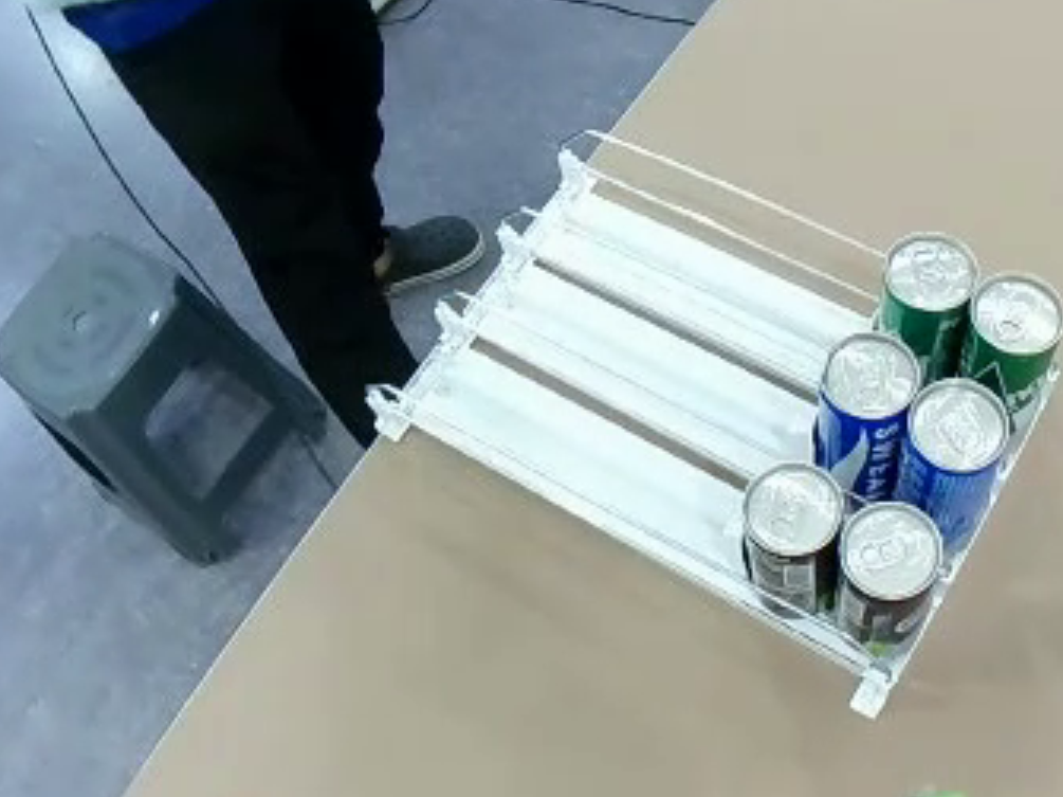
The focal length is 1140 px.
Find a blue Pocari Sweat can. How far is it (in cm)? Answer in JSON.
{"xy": [871, 366], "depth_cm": 57.5}
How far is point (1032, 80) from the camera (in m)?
0.81
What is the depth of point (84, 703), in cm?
170.7
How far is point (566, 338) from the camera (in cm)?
77.1
